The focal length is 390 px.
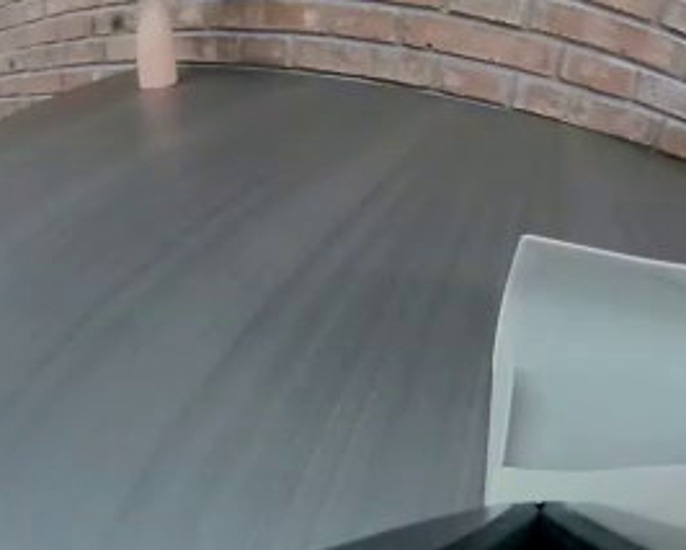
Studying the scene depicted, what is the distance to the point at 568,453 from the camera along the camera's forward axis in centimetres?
11.2

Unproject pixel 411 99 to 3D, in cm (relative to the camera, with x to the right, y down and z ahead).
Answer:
(8.0, -24.6, 53.1)

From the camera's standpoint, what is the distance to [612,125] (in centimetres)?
47.1

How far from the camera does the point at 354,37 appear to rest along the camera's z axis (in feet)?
1.94

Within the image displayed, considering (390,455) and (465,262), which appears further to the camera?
(465,262)

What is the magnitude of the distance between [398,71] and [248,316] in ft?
1.74

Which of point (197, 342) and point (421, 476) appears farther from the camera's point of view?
point (197, 342)

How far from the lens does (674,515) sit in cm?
7.8

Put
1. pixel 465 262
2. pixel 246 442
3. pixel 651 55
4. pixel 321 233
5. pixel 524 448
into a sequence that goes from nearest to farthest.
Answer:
pixel 524 448 → pixel 246 442 → pixel 465 262 → pixel 321 233 → pixel 651 55

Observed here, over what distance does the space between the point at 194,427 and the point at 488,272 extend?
16.1cm

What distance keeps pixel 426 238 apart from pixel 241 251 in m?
0.11

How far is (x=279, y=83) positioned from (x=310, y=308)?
494 mm

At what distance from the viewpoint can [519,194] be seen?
0.29 m

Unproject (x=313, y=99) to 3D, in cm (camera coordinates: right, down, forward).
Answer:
(-4.8, -22.2, 51.2)

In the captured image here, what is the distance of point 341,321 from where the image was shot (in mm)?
187

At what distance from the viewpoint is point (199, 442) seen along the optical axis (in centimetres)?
14.3

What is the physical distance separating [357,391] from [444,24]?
567 millimetres

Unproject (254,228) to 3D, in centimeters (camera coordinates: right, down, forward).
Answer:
(-5.5, -2.8, 25.7)

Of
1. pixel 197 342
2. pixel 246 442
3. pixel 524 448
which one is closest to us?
pixel 524 448

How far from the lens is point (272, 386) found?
0.16 meters

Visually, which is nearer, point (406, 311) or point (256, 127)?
point (406, 311)

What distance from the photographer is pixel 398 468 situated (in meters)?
0.12

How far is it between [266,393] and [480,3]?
1.896ft
